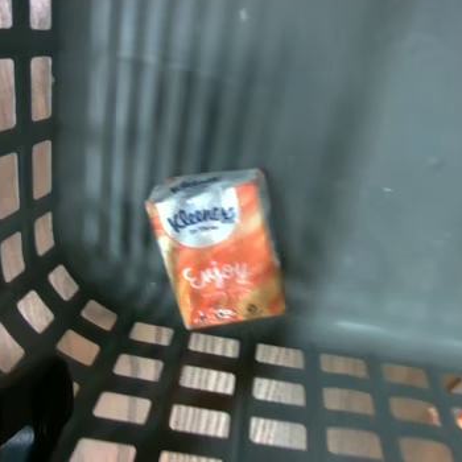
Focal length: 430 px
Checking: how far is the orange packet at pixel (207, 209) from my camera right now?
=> ~19.3 cm.
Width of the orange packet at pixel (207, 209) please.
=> ~5.2 cm.
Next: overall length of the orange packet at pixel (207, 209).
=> ~7.6 cm.
